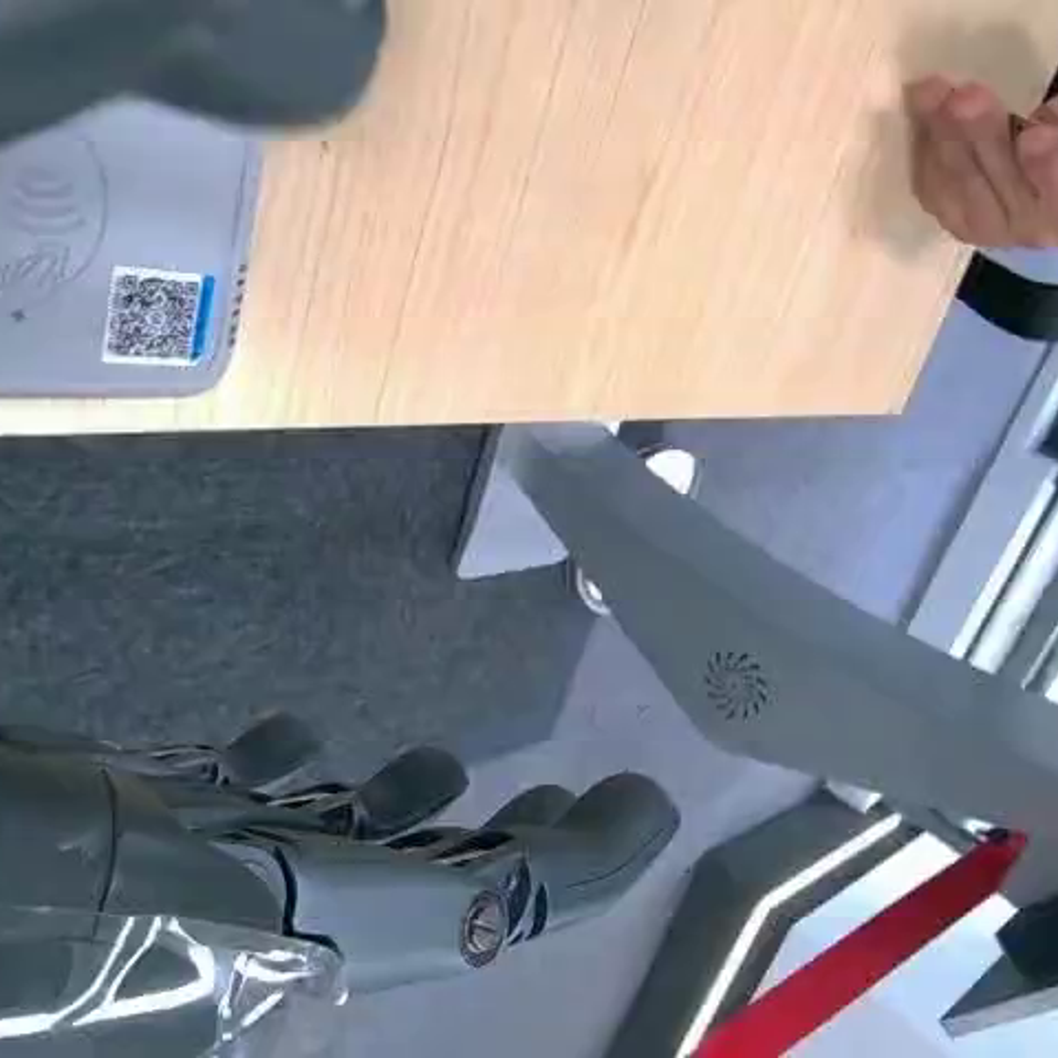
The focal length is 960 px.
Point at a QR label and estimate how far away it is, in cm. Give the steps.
Pixel: (157, 298)
Opposite edges: (108, 313), (206, 323)
Apparent size = √((206 - 108)² + (323 - 313)²) = 99 px
True size ≈ 2.3 cm
Depth = focal length · true size / apparent size = 960 · 2.3 / 99 = 22.3 cm
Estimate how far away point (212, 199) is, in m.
0.213
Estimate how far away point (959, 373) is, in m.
2.518
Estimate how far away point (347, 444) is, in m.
1.329
